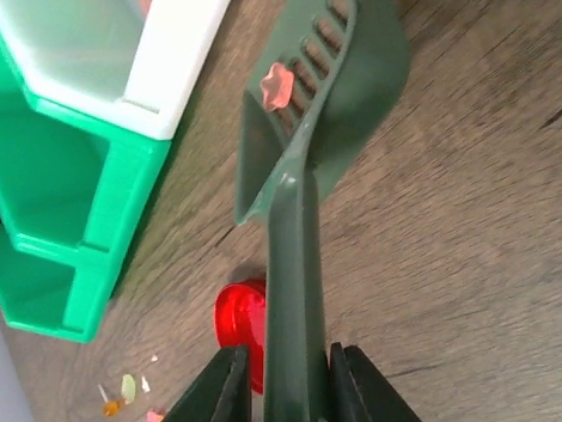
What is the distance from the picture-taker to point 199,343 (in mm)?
322

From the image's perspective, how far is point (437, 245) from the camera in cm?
17.7

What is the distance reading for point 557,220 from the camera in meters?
0.145

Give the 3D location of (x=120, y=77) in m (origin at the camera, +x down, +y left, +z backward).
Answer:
(-0.069, 0.082, -0.238)

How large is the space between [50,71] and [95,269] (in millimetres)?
153

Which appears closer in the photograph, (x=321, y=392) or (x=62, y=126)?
(x=321, y=392)

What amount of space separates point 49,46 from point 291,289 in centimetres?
20.4

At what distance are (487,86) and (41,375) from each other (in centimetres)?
71.9

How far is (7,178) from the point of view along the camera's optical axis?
1.035ft

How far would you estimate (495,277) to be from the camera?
0.163 meters

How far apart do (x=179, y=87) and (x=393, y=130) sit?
0.103 m

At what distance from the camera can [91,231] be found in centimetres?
29.9

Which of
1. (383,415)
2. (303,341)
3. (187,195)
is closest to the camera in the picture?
(383,415)

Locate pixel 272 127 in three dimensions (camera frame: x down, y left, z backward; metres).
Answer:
(-0.036, 0.004, -0.202)

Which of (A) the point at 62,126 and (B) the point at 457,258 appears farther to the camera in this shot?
(A) the point at 62,126

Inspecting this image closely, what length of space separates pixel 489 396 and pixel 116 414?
0.409 m

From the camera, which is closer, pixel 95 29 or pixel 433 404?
pixel 433 404

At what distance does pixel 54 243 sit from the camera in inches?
11.93

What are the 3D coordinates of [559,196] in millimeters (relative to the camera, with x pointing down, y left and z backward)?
(-4, -86, -143)

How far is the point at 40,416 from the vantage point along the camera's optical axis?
734 millimetres

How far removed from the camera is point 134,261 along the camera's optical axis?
0.367m

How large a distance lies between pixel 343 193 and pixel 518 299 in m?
0.079

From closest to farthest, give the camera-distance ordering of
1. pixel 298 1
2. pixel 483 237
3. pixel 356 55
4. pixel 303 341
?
1. pixel 303 341
2. pixel 356 55
3. pixel 483 237
4. pixel 298 1
